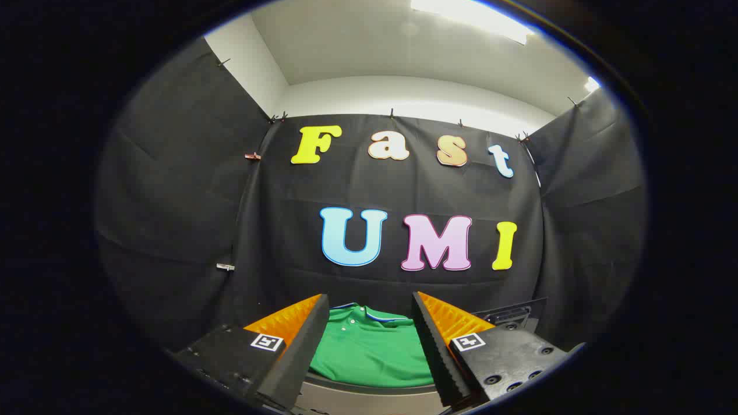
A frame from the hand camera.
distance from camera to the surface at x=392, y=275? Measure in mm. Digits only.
833
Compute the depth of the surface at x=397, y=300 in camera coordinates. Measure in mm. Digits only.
790
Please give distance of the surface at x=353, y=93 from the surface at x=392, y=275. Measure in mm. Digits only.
1539
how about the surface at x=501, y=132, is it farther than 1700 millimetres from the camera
no
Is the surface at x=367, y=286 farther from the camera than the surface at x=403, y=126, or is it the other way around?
surface at x=403, y=126
